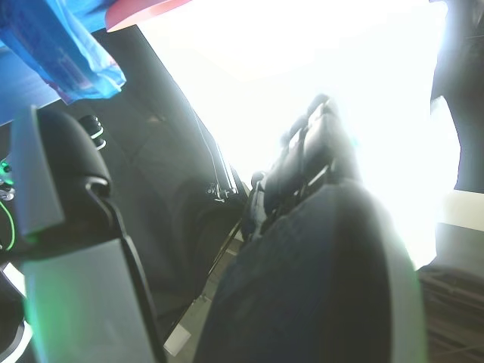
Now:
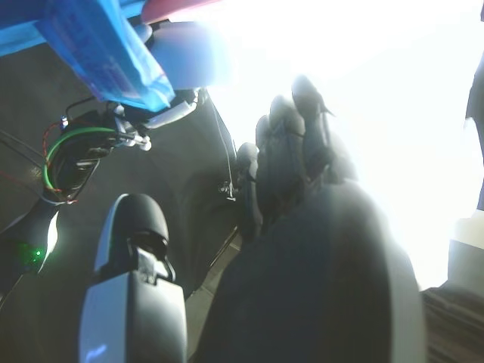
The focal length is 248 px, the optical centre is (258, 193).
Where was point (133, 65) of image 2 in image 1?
[80, 53]
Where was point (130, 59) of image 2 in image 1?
[77, 47]
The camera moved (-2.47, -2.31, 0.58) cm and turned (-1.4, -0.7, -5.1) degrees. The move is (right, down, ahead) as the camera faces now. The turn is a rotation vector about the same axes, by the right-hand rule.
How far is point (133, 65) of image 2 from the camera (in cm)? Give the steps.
Match in image 1: (80, 53)
Lens distortion: small
Corrected for the turn = (80, 53) rotated by (1.4, 0.7, 5.1) degrees = (95, 31)
Disparity in x = 95 - 133 = -38 px
Pixels from centre = 95 - 258 = -163 px
Depth = (focal length * move right - pixels from centre * move ahead) / disparity = (248 * (-2.47) - (-163) * 0.58) / (-38) = (-612.56 - (-94.54)) / (-38) = -518.02 / (-38) = 13.6 cm
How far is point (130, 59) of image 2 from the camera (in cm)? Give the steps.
Match in image 1: (77, 47)
Lens distortion: small
Corrected for the turn = (77, 47) rotated by (1.4, 0.7, 5.1) degrees = (93, 24)
Disparity in x = 93 - 130 = -37 px
Pixels from centre = 93 - 258 = -165 px
Depth = (focal length * move right - pixels from centre * move ahead) / disparity = (248 * (-2.47) - (-165) * 0.58) / (-37) = (-612.56 - (-95.7)) / (-37) = -516.86 / (-37) = 14.0 cm
